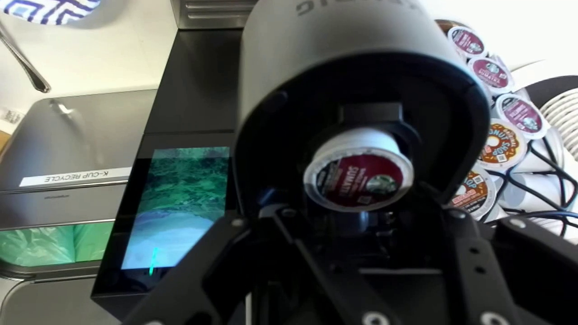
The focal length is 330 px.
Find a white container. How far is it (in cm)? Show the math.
Location: (358, 176)
Edges: (316, 202), (398, 145)
Apparent size = √((398 − 316)² + (202 − 145)²) = 100 px
Real size ≈ 4.7 cm
Distance from the camera = focal length × real size ÷ apparent size = 330 × 4.7 ÷ 100 = 15.5 cm
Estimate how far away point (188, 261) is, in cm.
9.7
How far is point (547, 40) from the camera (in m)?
0.444
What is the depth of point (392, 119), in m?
0.136
